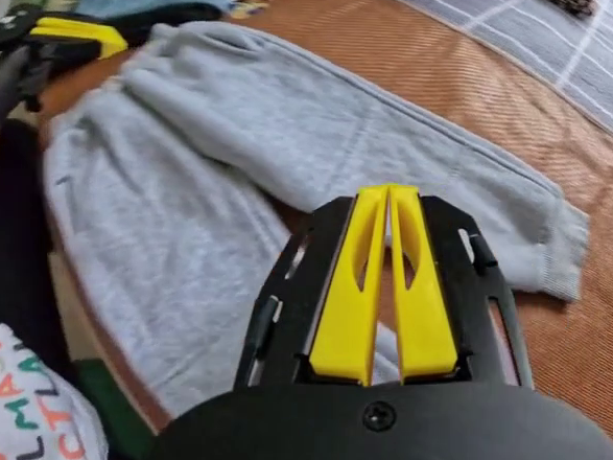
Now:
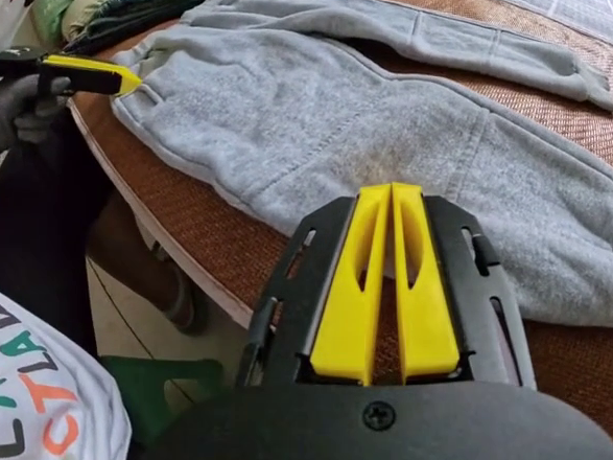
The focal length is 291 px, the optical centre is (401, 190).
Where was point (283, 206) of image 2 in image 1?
[167, 398]
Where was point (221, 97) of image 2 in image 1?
[125, 244]
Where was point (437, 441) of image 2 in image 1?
on the gripper
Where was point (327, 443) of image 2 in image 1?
on the gripper
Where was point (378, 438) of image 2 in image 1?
on the gripper
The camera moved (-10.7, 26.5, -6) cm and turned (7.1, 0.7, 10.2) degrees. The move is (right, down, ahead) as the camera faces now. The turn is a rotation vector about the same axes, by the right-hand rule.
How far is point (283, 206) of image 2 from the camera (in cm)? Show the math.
In image 1: (167, 398)
Lens distortion: too large to triangulate
Depth ~ 22.3 cm
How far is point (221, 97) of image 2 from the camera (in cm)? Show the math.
In image 1: (125, 244)
Lens distortion: too large to triangulate
Depth ~ 29.8 cm
